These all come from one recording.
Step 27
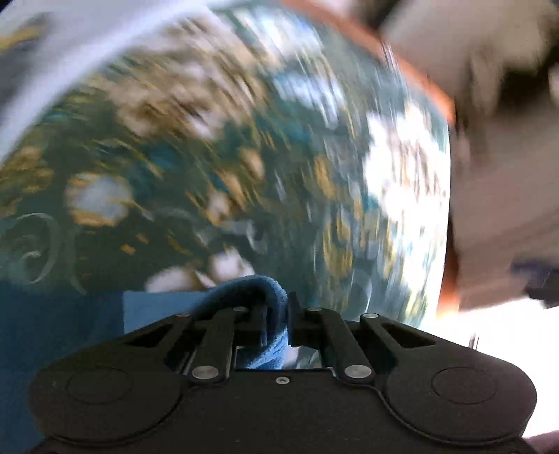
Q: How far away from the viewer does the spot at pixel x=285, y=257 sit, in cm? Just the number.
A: 26.4
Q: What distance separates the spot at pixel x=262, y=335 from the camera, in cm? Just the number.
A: 9.3
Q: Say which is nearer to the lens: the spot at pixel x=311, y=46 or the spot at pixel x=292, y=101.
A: spot at pixel x=292, y=101
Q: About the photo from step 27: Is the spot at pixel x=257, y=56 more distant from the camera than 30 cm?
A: yes
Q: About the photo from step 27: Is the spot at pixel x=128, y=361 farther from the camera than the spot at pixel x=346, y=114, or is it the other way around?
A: spot at pixel x=346, y=114
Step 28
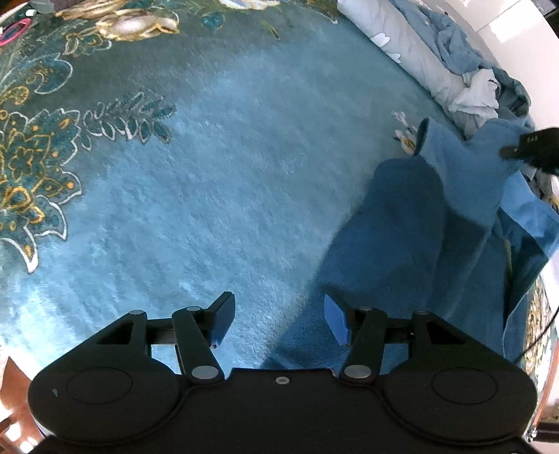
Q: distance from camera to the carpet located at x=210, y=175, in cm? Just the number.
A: 21.6
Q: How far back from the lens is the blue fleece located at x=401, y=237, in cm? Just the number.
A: 23.2
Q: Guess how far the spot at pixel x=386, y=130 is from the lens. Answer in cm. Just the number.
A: 31.7
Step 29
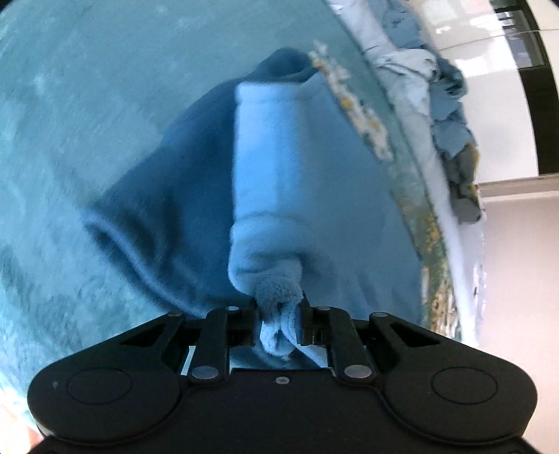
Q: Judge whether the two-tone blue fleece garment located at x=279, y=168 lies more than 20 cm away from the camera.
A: no
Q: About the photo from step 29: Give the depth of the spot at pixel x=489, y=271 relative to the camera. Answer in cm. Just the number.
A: 207.7
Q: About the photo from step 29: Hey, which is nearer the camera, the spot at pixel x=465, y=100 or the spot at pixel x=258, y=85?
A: spot at pixel x=258, y=85
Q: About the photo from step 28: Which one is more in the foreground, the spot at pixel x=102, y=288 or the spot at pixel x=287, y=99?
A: spot at pixel x=102, y=288
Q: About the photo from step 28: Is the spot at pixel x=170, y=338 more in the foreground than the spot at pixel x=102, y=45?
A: yes
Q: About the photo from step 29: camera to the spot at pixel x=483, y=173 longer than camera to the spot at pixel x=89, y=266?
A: yes
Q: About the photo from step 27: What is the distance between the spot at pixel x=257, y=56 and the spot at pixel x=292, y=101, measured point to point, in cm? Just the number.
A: 11.9
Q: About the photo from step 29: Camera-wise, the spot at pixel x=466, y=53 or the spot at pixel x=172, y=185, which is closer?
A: spot at pixel x=172, y=185
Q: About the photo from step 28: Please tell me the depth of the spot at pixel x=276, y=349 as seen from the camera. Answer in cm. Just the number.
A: 20.4
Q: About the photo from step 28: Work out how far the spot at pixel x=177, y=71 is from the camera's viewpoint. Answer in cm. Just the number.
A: 22.5
